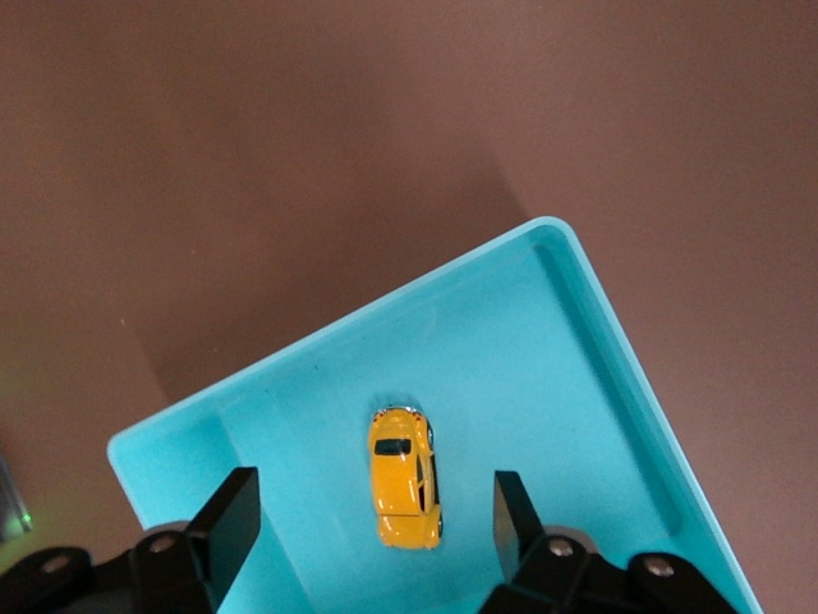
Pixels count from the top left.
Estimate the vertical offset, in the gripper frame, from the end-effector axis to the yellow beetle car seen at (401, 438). For the arm to point straight at the yellow beetle car seen at (401, 438), its up/down shift in the gripper's own frame is 50 mm down.
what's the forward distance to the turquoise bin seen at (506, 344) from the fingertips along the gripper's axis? Projected onto the approach axis, the distance from the fingertips to the turquoise bin comes to 188 mm.
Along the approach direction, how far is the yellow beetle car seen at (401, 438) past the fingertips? The forward offset of the yellow beetle car from the gripper's fingertips along the gripper's axis is 175 mm.
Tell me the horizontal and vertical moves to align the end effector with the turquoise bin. Aiming the tool tip at the turquoise bin without moving forward requires 79 mm to the right and 13 mm up.
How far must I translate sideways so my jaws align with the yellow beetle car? The arm's lateral step to align the jaws with the yellow beetle car is 5 mm to the right.
